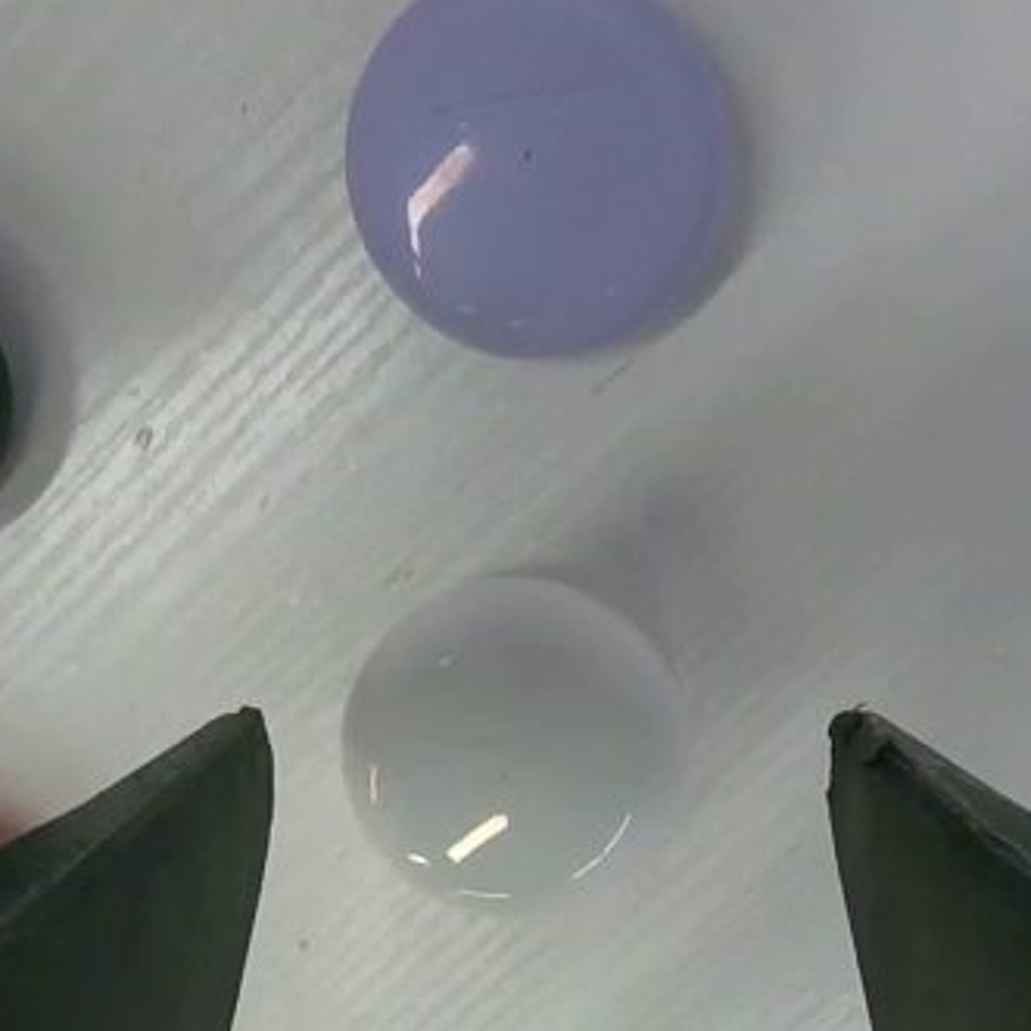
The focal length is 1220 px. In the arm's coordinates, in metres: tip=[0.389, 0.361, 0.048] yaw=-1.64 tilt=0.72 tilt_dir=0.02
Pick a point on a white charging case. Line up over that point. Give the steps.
White charging case: pixel (512, 739)
Spot straight below the gripper: (564, 681)
Offset right in the picture: about -0.008 m
Offset up in the picture: about -0.009 m
Picture right, in the arm's axes = (cos(yaw), sin(yaw)) = (cos(-1.64), sin(-1.64)) = (-0.069, -0.998)
Picture up, in the arm's axes = (-sin(yaw), cos(yaw)) = (0.998, -0.069)
Move = offset right * picture right + offset up * picture up = -0.008 * (-0.069, -0.998) + (-0.009) * (0.998, -0.069) = (-0.008, 0.009) m
Target = tip + move = (0.389, 0.361) + (-0.008, 0.009) = (0.381, 0.370) m
Length of the move = sqrt((-0.008)^2 + 0.009^2) = 0.012 m
Lined up already (within 0.02 m)? 0.012 < 0.02, so yes
